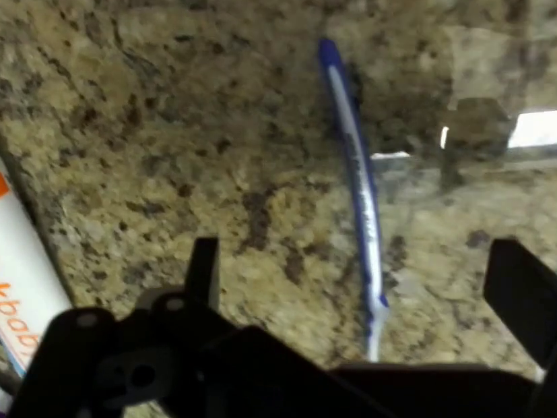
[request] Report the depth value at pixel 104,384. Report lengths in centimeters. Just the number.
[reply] 10.3
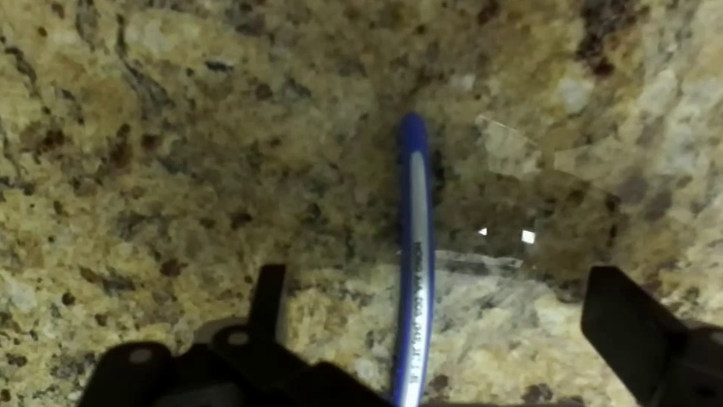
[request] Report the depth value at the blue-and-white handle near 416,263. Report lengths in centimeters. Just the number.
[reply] 16.0
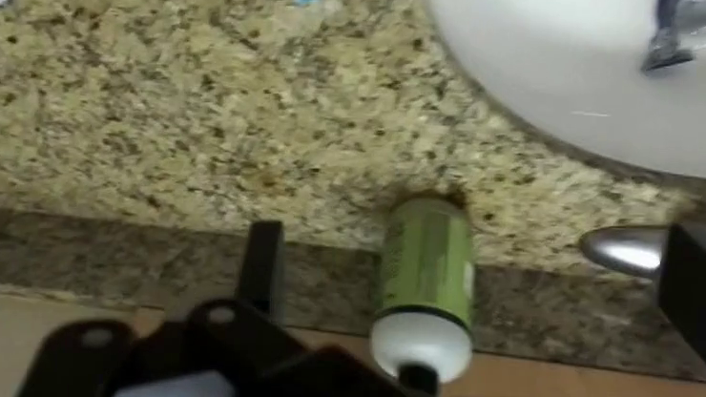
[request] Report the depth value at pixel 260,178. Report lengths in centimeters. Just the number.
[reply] 55.8
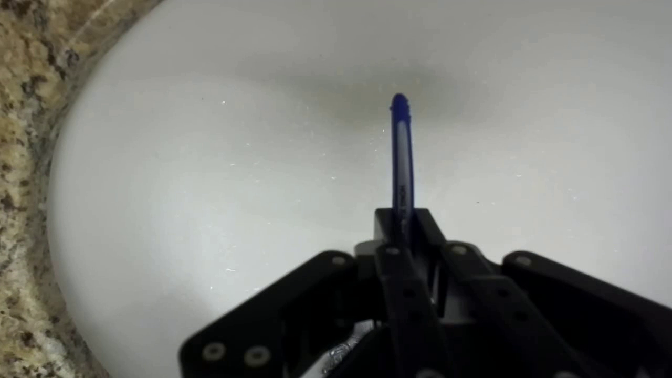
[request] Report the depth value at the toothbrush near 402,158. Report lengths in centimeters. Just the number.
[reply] 15.8
